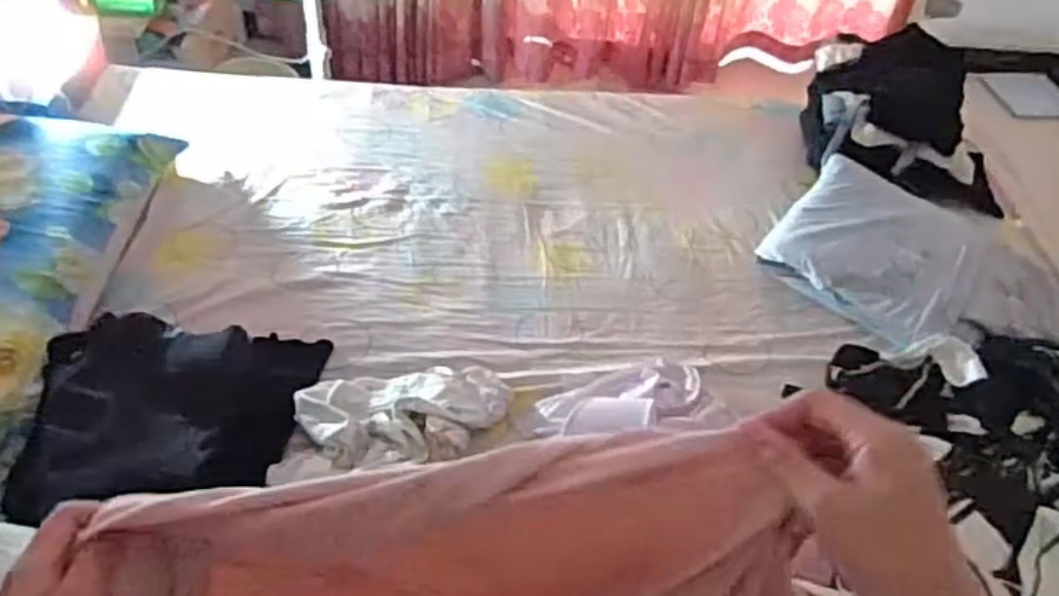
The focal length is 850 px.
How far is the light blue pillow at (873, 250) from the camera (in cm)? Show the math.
Opposite edges: (790, 206), (965, 310)
Actual size ≈ 36.6 cm
Size in the image = √((965 - 790)² + (310 - 206)²) = 204 px
Distance from the camera = focal length · actual size / size in the image = 850 · 36.6 / 204 = 152.5 cm
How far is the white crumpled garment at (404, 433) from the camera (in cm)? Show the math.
Opposite edges: (266, 483), (510, 390)
Actual size ≈ 38.4 cm
Size in the image = √((510 - 266)² + (483 - 390)²) = 261 px
Distance from the camera = focal length · actual size / size in the image = 850 · 38.4 / 261 = 125.1 cm
